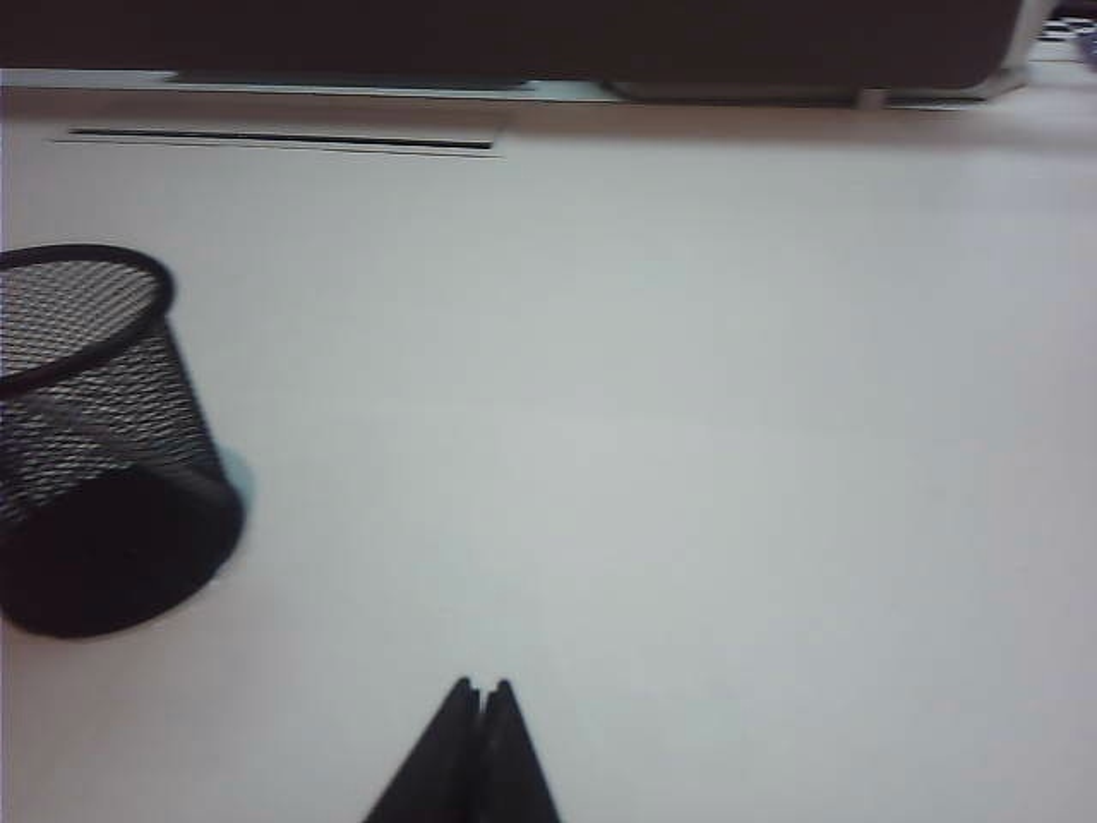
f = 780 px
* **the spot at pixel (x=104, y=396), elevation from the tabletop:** 83mm
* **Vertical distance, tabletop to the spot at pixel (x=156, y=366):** 84mm
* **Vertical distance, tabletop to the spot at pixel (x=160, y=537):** 24mm
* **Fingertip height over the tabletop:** 123mm
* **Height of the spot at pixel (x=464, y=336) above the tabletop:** 0mm
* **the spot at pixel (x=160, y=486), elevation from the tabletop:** 43mm
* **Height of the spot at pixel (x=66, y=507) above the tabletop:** 46mm
